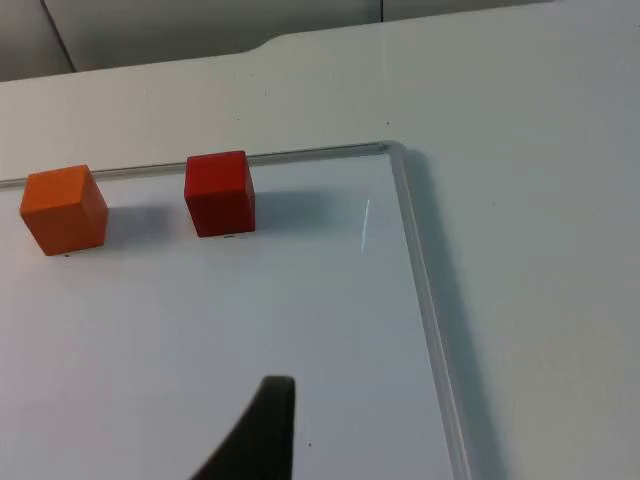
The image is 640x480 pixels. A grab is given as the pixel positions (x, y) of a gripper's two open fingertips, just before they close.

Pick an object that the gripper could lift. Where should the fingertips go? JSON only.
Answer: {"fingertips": [[22, 235], [112, 197]]}

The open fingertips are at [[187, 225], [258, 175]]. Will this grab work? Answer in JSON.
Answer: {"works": true}

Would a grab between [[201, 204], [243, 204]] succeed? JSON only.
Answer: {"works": false, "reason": "too_narrow"}

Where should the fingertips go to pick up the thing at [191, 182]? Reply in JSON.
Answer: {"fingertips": [[181, 203], [264, 194]]}

